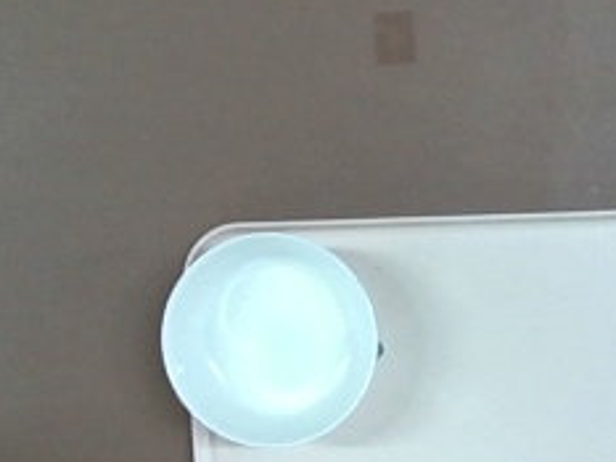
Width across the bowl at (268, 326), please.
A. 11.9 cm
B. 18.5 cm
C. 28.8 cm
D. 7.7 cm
A
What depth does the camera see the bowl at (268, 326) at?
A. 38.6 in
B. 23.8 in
B
